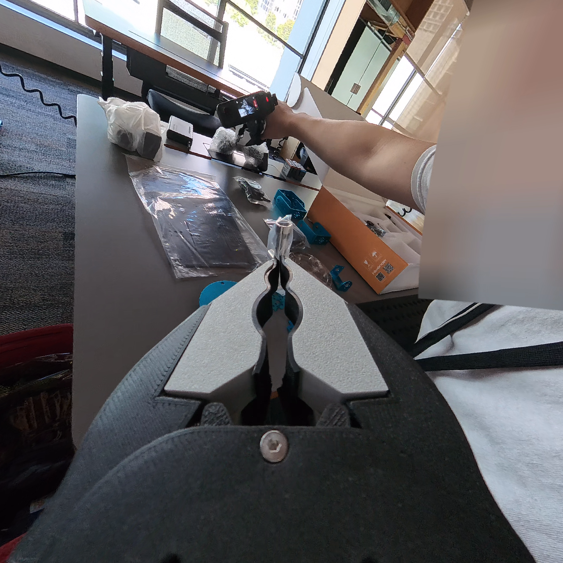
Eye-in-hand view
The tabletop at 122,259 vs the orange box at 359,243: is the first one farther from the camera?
No.
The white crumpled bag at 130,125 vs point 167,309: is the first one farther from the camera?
Yes.
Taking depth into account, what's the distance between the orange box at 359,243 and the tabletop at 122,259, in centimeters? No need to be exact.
43 centimeters or so.
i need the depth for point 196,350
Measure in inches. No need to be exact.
Close to 3 inches.
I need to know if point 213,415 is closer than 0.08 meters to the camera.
Yes.
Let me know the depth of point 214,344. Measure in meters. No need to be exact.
Estimated at 0.08 meters.
